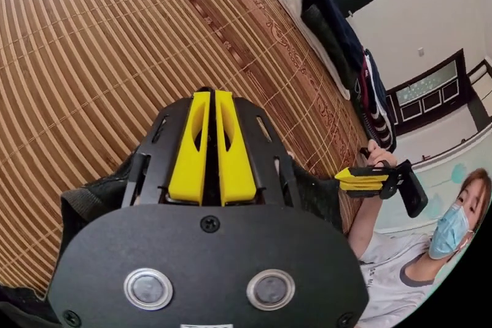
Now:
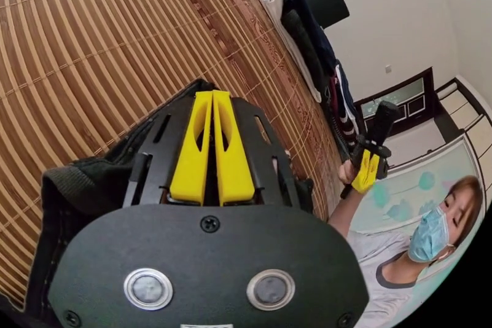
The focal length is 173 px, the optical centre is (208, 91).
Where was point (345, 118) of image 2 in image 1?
[376, 114]
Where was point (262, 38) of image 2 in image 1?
[280, 42]
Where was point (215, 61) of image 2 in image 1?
[230, 75]
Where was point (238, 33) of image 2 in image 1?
[254, 41]
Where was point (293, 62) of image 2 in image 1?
[318, 60]
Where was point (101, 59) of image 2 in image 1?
[118, 93]
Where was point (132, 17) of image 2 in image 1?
[143, 45]
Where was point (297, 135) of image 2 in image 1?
[320, 140]
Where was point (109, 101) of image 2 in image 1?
[128, 131]
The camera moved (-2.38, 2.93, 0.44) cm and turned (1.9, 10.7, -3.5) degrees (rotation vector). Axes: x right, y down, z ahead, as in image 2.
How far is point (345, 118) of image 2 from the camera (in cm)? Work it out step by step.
Same point in image 1: (376, 114)
Lens distortion: too large to triangulate
Estimated depth ~ 53.8 cm
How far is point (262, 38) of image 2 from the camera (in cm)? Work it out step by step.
Same point in image 1: (280, 42)
Lens distortion: too large to triangulate
Estimated depth ~ 32.4 cm
